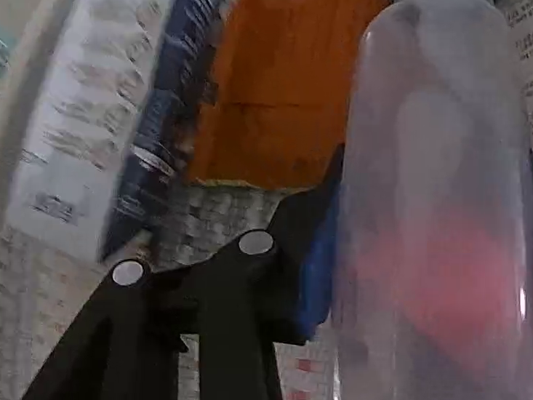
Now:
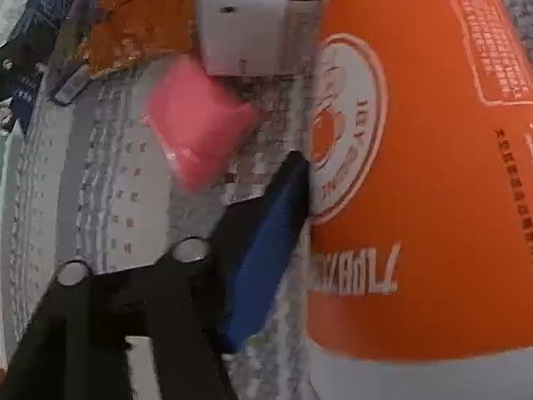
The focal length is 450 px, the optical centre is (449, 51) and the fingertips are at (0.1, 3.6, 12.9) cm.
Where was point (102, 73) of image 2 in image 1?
[214, 182]
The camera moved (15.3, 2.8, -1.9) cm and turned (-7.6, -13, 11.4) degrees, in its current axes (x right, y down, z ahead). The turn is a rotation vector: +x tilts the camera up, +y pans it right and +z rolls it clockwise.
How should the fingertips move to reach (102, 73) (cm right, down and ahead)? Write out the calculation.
Same point in image 1: (214, 182)
Lens distortion: too large to triangulate
Depth by eye ~ 19.0 cm
Right of the camera ~ -18.7 cm
Down from the camera ~ 1.2 cm
Offset = (right, down, depth) - fingertips = (-18.7, 1.2, 19.0) - (0.1, 3.6, 12.9) = (-18.8, -2.4, 6.1) cm
Between the fingers? no
